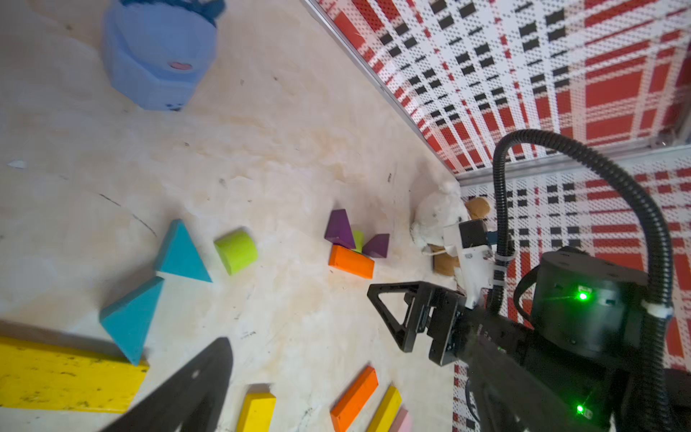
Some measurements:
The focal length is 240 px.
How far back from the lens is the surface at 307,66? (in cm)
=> approx. 35.0 centimetres
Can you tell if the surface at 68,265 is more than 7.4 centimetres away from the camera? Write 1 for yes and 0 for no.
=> 1
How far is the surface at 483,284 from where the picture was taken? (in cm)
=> approx. 26.5 centimetres
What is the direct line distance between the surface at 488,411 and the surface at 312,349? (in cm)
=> approx. 27.7 centimetres
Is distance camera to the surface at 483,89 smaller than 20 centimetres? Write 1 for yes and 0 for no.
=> 0
